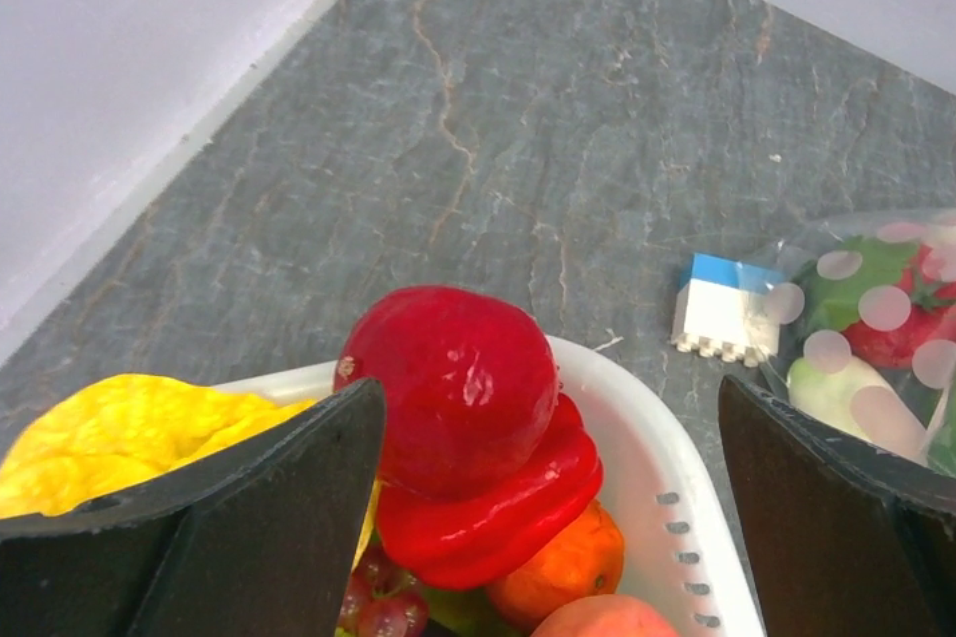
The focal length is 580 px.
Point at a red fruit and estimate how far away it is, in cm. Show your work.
Location: (939, 299)
Edge pixels: (874, 366), (951, 281)
Apparent size = √((951 - 874)² + (366 - 281)²) = 115 px
Real size ≈ 6.4 cm
Distance = focal length · real size / apparent size = 580 · 6.4 / 115 = 32.3 cm
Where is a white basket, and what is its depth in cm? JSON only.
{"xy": [683, 576], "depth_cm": 22.7}
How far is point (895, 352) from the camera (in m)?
0.33
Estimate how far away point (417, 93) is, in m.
0.45
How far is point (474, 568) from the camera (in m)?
0.22
